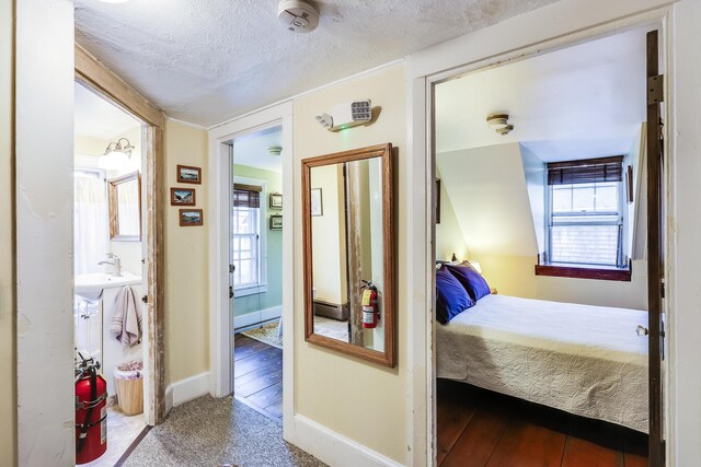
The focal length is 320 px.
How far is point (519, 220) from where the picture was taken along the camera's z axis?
3992 mm

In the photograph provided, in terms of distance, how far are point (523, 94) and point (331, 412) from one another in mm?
2315

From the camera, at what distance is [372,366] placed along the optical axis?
5.65ft

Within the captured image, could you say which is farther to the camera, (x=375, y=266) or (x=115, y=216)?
(x=115, y=216)

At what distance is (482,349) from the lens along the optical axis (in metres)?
2.34

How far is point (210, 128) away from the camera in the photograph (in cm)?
260

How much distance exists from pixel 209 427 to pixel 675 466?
7.92 ft

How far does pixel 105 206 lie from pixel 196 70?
241 centimetres

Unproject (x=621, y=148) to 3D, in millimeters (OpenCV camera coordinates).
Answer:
(3052, -962, 3598)

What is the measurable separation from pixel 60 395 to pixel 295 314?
3.75 feet

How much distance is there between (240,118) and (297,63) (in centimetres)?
94

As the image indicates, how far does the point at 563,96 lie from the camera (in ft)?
6.88

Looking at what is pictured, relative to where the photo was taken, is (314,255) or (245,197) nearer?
(314,255)

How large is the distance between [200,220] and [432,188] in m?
1.94

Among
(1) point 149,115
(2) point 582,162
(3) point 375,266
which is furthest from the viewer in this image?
(2) point 582,162

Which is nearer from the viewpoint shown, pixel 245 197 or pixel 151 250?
pixel 151 250

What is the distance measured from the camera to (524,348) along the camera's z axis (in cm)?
222

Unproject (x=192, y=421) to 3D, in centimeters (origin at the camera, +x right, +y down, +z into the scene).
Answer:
(-113, 134, 227)

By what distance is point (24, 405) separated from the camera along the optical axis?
1027 mm

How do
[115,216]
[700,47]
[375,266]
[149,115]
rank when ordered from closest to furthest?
[700,47] < [375,266] < [149,115] < [115,216]

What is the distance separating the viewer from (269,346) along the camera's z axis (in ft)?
12.4

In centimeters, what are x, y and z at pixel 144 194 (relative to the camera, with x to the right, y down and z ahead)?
(-145, -28, 225)

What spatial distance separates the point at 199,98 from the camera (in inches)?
79.9
